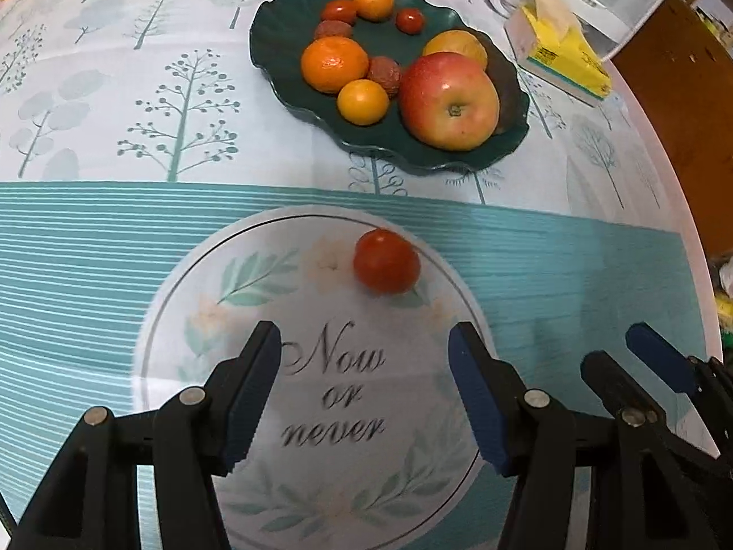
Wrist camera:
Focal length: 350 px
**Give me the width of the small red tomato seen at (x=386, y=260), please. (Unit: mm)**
I'd say 36 mm.

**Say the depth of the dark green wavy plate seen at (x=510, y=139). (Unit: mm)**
I'd estimate 246 mm.

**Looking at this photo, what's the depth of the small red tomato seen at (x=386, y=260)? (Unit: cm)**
Close to 17.6 cm.

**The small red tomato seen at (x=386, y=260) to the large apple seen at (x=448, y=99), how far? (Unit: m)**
It's about 0.109 m.

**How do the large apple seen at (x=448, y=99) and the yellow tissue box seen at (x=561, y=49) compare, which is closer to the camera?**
That would be the large apple.

